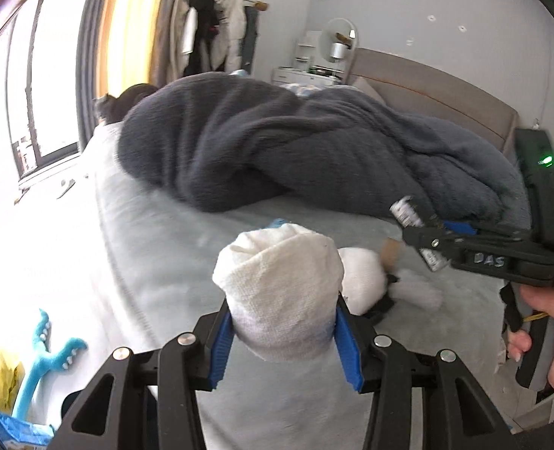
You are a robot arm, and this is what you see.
From the lens, the surface at <250, 67> is about 1.671 m away.
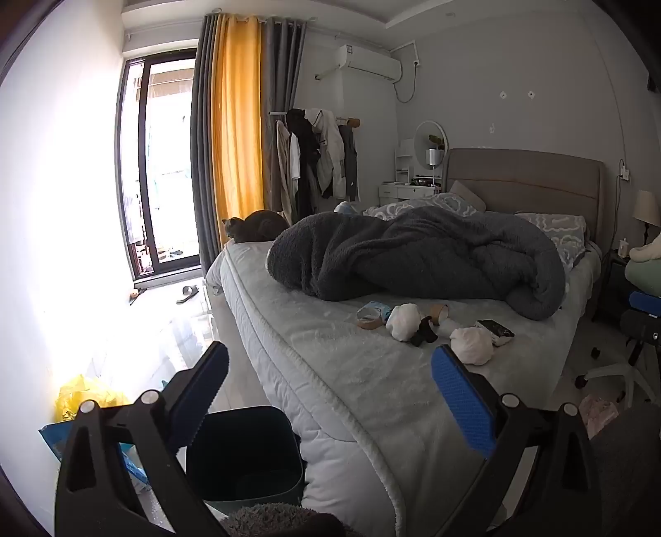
From the lens, the surface at <223, 252> is about 1.337 m away.
